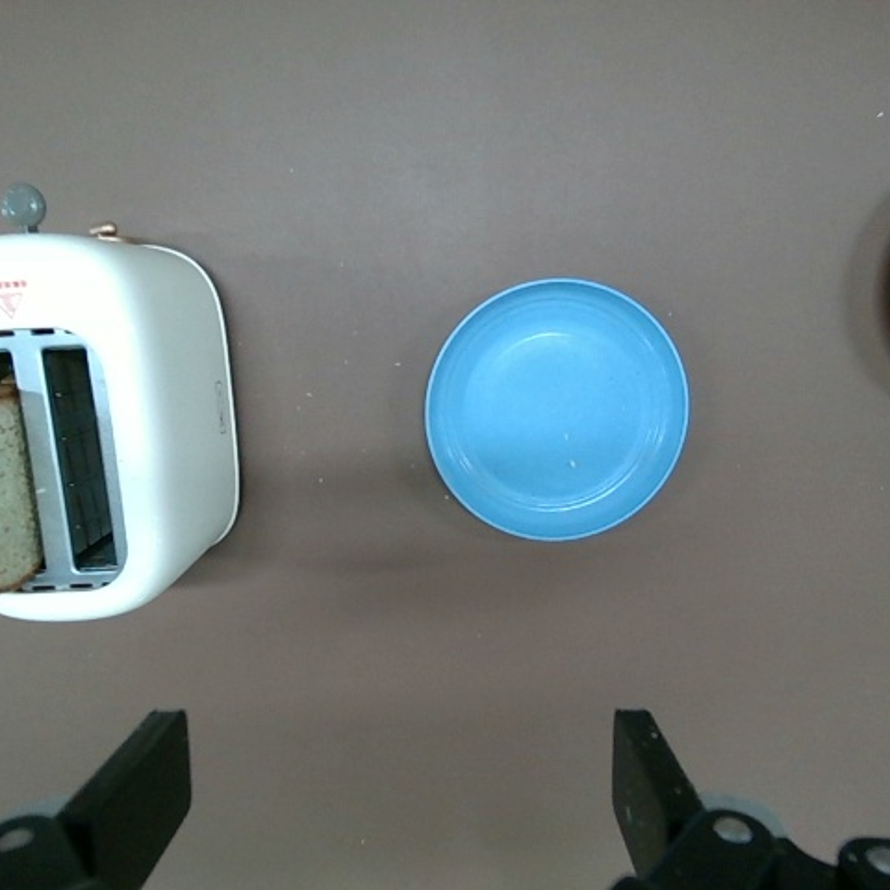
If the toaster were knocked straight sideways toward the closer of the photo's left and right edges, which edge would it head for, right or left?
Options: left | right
left
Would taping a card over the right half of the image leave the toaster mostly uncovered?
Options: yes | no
yes
